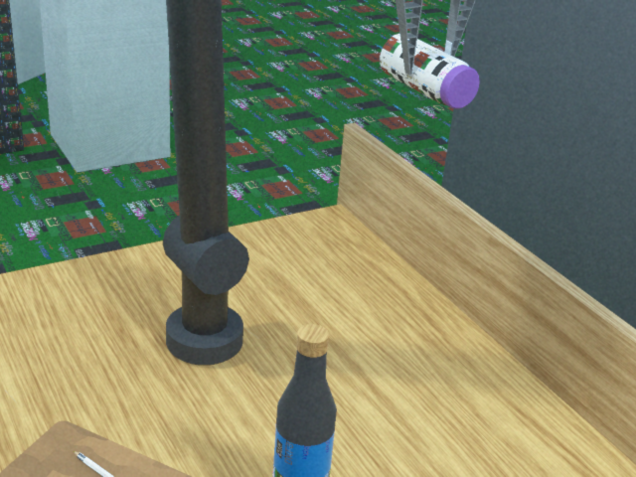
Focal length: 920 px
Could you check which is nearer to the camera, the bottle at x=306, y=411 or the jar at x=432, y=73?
The bottle.

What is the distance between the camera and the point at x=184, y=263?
1.129 meters.

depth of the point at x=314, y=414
0.902 meters.

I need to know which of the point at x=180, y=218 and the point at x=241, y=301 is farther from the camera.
The point at x=241, y=301.

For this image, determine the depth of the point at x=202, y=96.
1.019 meters.

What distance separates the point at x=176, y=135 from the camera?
1.059 meters.

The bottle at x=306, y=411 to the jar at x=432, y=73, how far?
0.506 meters.

